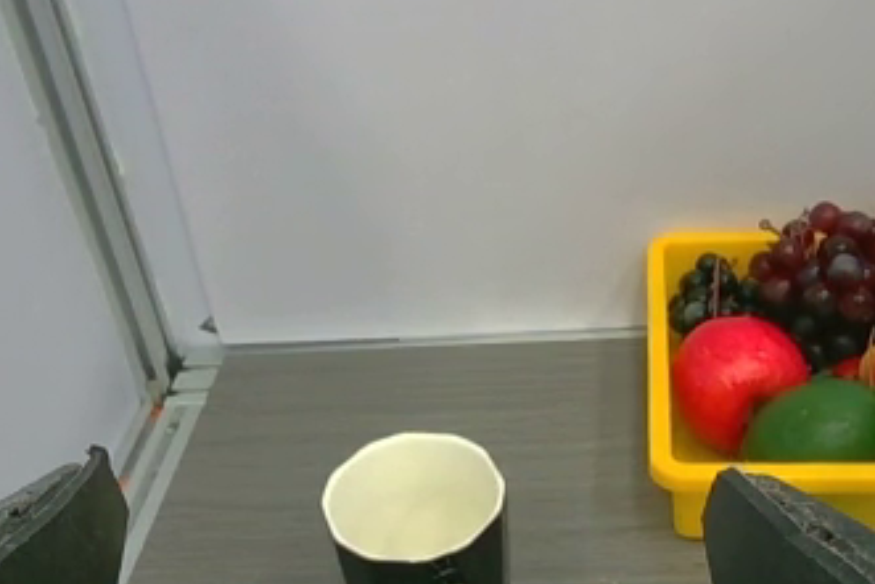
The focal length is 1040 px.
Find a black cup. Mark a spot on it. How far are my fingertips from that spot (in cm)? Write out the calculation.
Where the fingertips would meet: at (420, 497), depth ≈ 14.9 cm
Black cup: at (416, 508), depth ≈ 51.4 cm
Forward = object depth - fingertip depth = 51.4 - 14.9 = 36.5 cm
Right of the fingertips ≈ -1.0 cm
Down from the fingertips ≈ 5.0 cm
Total distance = sqrt(forward^2 + right^2 + down^2) = sqrt(36.5^2 + (-1.0)^2 + 5.0^2) = 36.9 cm
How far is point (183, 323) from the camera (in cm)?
79.8
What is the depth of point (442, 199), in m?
0.717
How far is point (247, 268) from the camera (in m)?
0.763
